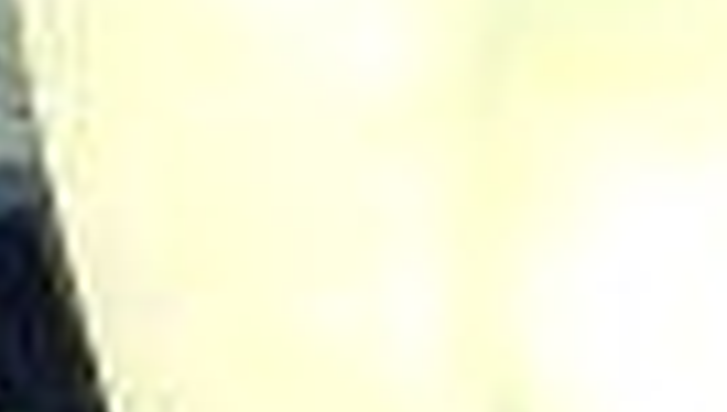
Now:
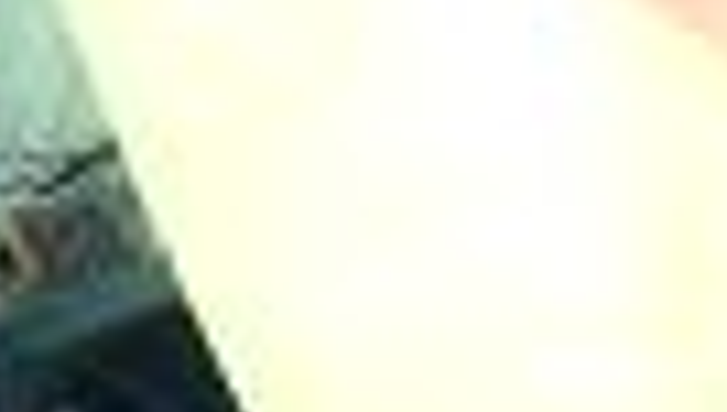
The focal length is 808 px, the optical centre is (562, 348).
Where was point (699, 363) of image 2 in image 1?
[478, 146]
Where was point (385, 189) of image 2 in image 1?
[260, 9]
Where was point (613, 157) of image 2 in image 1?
out of view
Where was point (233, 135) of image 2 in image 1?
out of view
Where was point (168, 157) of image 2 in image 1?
out of view
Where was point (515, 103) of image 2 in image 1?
out of view
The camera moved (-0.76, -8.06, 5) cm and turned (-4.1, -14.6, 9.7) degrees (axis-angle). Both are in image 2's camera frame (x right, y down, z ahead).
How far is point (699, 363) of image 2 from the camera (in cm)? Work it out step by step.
In image 1: (478, 146)
Lens distortion: small
Without the rotation = (478, 146) rotated by (4.1, 14.6, -9.7) degrees = (646, 83)
Disparity in y = 83 - 363 = -280 px
Pixels from centre = 83 - 348 = -265 px
Depth = (focal length * move down - pixels from centre * move ahead) / disparity = (808 * (-8.06) - (-265) * 5) / (-280) = (-6512.48 - (-1325)) / (-280) = -5187.48 / (-280) = 18.5 cm
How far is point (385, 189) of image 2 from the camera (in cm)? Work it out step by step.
In image 1: (260, 9)
Lens distortion: too large to triangulate
Estimated depth: about 22.9 cm
